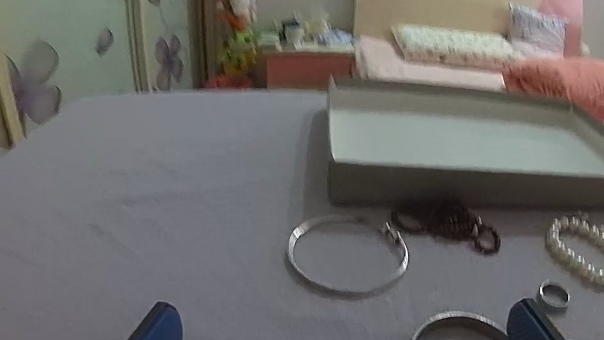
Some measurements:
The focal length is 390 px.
In this image, is the silver cuff at (303, 228) narrower than 4.1 inches? Return a boolean.
=> True
